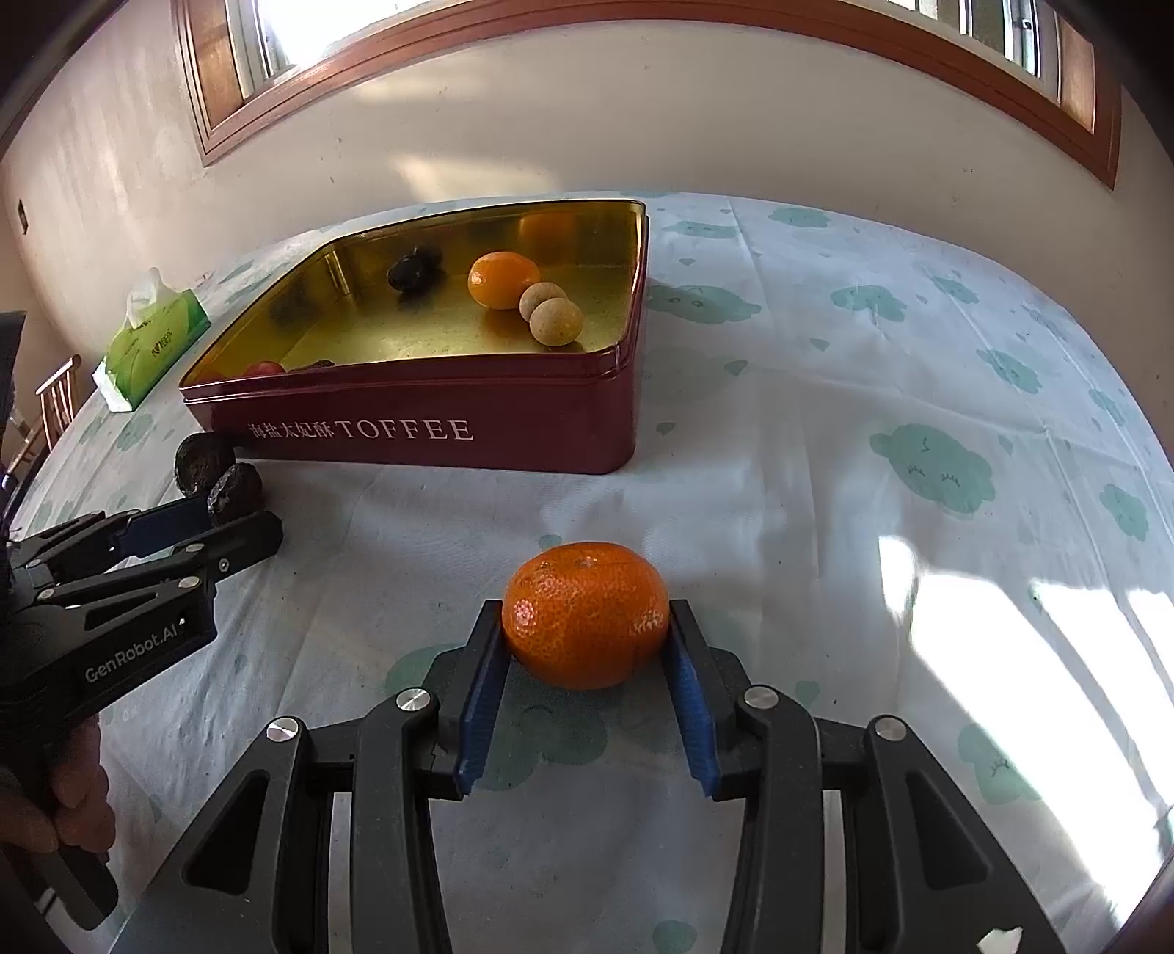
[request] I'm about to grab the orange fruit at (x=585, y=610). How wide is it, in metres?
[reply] That'd be about 0.038 m.
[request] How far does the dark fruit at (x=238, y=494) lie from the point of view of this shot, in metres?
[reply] Its depth is about 0.151 m.
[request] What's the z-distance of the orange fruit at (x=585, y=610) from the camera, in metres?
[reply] The orange fruit at (x=585, y=610) sits about 0.096 m away.
